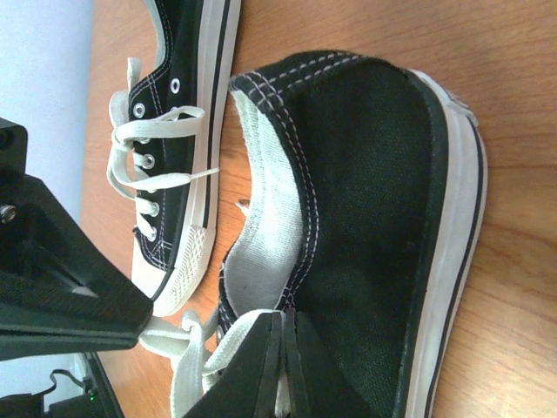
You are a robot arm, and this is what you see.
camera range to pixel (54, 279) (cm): 13.7
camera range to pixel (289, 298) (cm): 12.2
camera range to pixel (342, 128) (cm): 9.6
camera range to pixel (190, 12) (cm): 20.6
